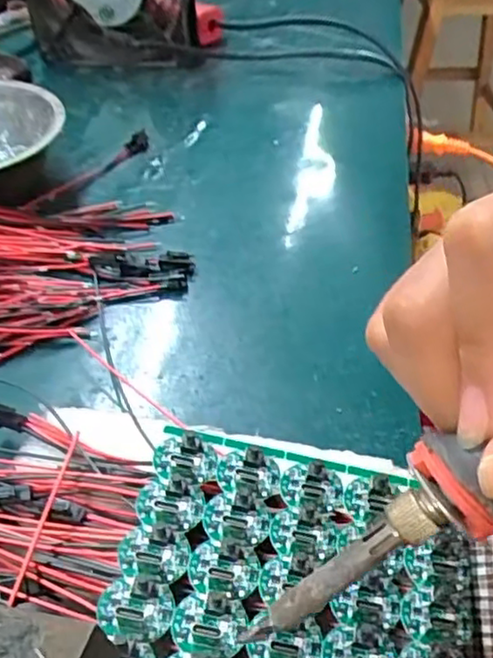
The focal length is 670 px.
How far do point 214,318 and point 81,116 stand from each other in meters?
0.241

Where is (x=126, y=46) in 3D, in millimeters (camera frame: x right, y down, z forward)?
(-91, -209, 561)

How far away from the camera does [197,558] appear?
0.199 m

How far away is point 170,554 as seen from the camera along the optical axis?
0.651 ft

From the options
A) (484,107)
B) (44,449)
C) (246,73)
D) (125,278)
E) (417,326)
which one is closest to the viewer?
(417,326)

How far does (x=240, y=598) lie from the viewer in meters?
0.190

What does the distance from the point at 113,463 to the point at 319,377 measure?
0.343 feet

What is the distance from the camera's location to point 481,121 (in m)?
2.001

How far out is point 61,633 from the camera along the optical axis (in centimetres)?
15.6

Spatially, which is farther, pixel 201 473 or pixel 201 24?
pixel 201 24

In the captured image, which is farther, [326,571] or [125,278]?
[125,278]

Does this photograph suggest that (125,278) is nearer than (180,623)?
No

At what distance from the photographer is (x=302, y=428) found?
0.278m

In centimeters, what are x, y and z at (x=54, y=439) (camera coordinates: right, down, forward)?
(-7.4, 4.3, 25.7)

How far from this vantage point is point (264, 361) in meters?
0.310

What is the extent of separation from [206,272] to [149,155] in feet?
0.410

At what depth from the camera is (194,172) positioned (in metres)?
0.439

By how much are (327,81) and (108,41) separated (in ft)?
0.554

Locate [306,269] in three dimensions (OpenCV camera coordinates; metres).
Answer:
(0.031, -0.029, 0.361)

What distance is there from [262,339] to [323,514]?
12.2 centimetres

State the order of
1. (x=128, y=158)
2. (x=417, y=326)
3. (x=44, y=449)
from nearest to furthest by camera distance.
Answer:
(x=417, y=326) < (x=44, y=449) < (x=128, y=158)

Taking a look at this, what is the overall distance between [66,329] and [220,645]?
18.3cm

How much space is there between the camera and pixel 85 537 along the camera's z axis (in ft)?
0.707
